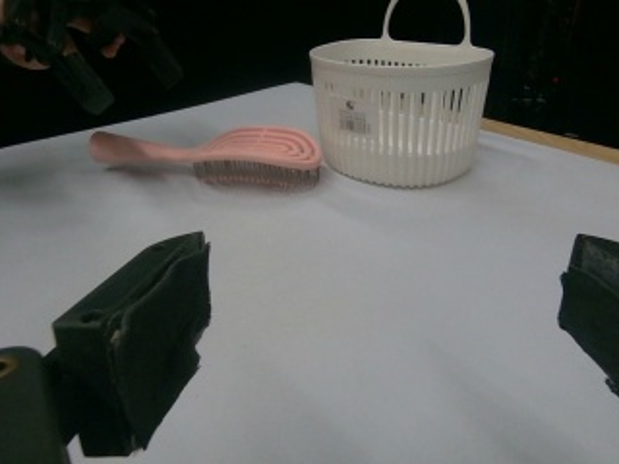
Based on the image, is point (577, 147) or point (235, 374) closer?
point (235, 374)

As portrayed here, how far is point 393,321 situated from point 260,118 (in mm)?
394

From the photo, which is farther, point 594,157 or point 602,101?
point 602,101

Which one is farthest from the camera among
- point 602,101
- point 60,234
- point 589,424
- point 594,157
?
point 602,101

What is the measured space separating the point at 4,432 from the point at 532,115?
210.2 centimetres

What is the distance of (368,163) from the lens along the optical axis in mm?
354

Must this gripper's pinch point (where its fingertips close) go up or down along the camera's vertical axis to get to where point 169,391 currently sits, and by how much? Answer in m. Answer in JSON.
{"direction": "down", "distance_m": 0.023}

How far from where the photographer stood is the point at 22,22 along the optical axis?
0.989ft

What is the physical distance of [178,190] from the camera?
1.262ft

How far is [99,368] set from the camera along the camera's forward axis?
64 mm

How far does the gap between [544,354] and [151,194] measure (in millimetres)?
329

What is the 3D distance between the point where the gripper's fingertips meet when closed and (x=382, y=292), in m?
0.141

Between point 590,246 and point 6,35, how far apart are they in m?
0.357

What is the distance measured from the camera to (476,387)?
0.610 ft

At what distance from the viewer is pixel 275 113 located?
1.863ft

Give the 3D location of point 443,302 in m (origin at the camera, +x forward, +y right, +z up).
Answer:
(0.235, 0.077, -0.040)

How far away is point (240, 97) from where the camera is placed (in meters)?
0.648

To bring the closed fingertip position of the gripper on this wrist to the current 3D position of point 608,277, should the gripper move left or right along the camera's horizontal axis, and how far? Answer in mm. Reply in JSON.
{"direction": "right", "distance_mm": 41}

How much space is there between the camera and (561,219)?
0.299 meters

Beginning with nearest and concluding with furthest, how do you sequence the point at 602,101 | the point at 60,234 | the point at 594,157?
the point at 60,234 < the point at 594,157 < the point at 602,101

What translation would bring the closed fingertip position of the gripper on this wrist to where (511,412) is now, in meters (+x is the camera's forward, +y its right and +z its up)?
(0.062, 0.069, -0.071)

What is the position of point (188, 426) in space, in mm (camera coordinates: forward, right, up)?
(185, -52, -84)

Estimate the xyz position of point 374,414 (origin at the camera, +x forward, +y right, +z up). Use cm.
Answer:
(18.0, 2.8, -7.9)

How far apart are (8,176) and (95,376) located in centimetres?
46.8

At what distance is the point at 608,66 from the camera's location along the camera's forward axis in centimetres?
150.6

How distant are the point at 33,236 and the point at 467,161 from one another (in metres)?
0.355

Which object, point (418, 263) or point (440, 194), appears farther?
point (440, 194)
